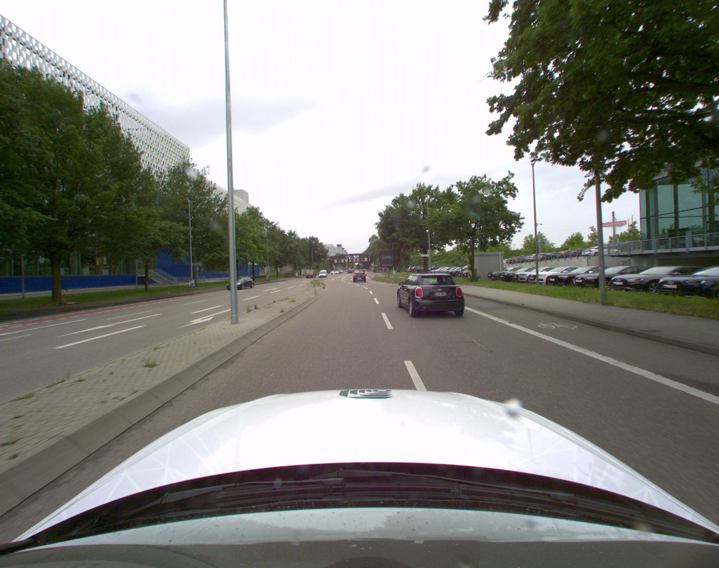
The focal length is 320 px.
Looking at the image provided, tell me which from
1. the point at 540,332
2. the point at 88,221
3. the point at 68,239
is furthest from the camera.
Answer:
the point at 68,239

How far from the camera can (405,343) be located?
6.52 m

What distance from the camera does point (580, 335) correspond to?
7.03 metres

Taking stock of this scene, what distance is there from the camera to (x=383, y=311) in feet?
37.6

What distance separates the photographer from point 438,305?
9.31 metres

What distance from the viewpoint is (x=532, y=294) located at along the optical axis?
604 inches

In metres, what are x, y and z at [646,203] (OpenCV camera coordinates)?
(40.74, -11.29, 44.67)

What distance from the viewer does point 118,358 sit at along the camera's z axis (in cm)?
538

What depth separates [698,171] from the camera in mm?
12132

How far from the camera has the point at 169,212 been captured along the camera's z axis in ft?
124

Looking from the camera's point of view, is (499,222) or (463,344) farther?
(499,222)

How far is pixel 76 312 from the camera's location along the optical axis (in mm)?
18808

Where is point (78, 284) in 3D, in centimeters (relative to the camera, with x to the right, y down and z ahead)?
(-3691, -3, 4225)

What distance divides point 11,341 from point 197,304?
366 inches

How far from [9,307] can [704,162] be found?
130ft

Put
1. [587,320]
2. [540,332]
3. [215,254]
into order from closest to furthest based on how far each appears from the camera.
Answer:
[540,332]
[587,320]
[215,254]

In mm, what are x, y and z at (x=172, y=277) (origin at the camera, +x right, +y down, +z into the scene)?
(-32504, -1134, 55791)

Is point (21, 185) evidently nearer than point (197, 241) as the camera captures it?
Yes

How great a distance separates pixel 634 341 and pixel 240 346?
25.7 feet

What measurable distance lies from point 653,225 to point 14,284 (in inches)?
3160

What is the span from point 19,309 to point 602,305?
3294 cm

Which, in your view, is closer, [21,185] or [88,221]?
[21,185]

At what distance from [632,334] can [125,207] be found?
29.5 meters
